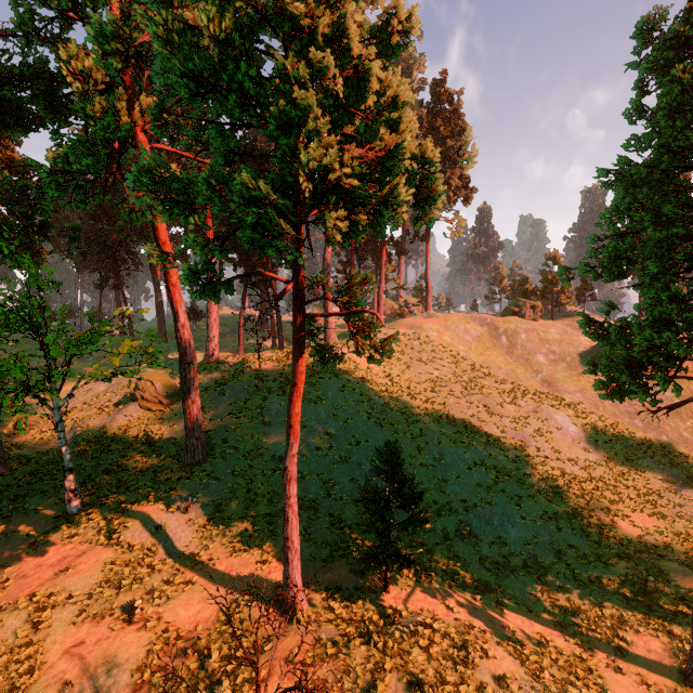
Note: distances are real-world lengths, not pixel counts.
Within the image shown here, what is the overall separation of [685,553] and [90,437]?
36.2 meters

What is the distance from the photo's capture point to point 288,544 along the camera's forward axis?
1178 cm

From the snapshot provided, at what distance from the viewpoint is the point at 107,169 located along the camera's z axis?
13844mm

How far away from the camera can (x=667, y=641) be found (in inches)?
575

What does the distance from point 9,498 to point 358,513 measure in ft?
60.1

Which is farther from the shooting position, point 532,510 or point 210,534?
point 532,510

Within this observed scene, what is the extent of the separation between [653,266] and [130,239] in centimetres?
5978

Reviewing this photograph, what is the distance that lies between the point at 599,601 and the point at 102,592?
2111 cm

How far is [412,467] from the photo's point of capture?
2239cm

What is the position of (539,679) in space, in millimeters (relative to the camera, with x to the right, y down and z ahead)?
(6175, 10638, 11070)

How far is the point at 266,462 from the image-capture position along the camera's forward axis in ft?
65.2

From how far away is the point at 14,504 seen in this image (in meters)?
17.5

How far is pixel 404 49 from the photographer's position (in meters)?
8.39

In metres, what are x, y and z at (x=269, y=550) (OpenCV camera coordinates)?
(-3.32, 8.75, 14.85)

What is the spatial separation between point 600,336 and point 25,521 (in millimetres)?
26671

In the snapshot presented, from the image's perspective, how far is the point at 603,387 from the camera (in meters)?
13.2

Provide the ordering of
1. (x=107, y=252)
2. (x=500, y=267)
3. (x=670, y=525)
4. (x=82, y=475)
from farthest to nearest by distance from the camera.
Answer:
(x=500, y=267) → (x=107, y=252) → (x=670, y=525) → (x=82, y=475)

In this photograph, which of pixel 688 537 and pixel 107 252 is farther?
pixel 107 252

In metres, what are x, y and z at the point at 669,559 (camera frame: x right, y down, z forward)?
(17.34, 11.42, 18.59)

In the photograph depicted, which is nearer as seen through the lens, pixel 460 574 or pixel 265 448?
pixel 460 574

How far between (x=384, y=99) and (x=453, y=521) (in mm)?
20299

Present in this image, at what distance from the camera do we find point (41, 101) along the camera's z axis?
1717cm

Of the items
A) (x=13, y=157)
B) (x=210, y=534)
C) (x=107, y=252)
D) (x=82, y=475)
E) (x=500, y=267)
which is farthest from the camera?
(x=500, y=267)
